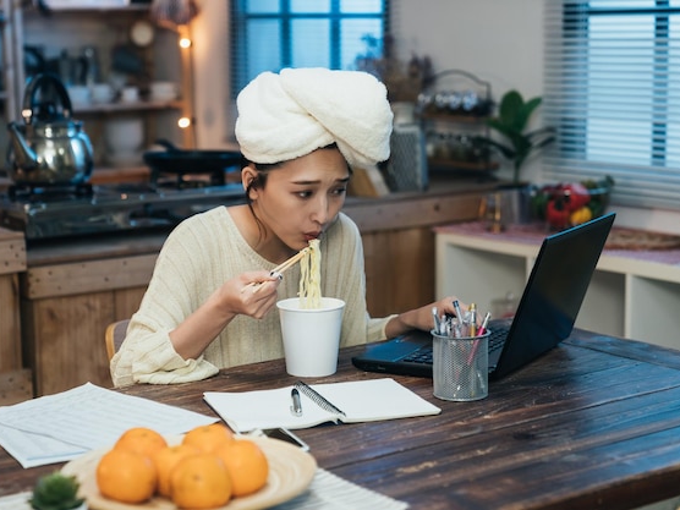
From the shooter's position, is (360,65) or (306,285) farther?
(360,65)

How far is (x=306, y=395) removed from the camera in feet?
6.16

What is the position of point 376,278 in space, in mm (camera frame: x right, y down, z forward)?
(128, 83, 4037)

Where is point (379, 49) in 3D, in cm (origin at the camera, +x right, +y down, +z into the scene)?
(17, -87, 480)

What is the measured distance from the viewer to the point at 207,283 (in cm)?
229

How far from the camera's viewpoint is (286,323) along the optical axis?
79.9 inches

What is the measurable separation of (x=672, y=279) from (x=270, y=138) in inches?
63.0

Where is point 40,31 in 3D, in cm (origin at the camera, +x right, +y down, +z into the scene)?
(-151, -113, 571)

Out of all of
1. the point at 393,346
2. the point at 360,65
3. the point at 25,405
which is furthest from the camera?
the point at 360,65

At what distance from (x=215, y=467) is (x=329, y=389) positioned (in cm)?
64

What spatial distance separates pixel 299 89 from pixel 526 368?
66cm

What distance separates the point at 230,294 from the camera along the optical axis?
1.99 meters

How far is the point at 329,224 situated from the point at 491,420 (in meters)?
0.64

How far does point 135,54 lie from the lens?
19.3 feet

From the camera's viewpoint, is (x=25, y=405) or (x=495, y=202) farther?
(x=495, y=202)

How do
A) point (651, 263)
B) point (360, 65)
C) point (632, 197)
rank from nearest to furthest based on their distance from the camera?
point (651, 263)
point (632, 197)
point (360, 65)

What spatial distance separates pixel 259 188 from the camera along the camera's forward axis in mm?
2221

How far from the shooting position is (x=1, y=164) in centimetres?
555

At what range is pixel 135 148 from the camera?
5634 mm

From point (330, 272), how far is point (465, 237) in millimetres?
1534

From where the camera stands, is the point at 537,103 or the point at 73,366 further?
the point at 537,103

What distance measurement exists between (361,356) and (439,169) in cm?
260

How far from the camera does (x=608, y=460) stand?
1597mm
